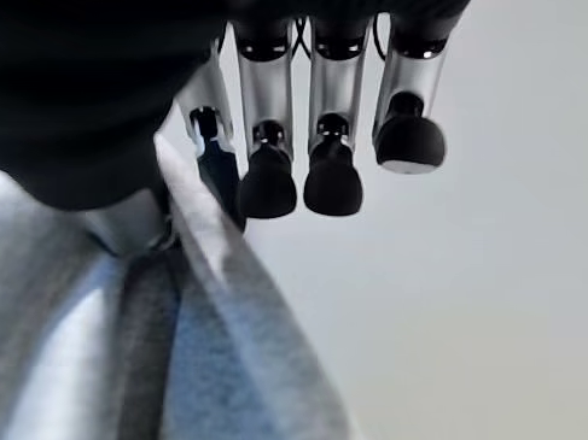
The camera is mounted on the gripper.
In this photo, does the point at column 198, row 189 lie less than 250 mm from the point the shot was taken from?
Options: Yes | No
Yes

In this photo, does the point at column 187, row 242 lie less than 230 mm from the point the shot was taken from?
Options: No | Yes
Yes

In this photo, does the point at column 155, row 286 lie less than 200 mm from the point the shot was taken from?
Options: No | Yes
Yes

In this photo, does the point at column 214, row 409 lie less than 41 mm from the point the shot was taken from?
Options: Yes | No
No

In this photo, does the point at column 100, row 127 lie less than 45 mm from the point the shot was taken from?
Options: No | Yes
No

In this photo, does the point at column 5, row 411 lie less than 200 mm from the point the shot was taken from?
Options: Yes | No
Yes

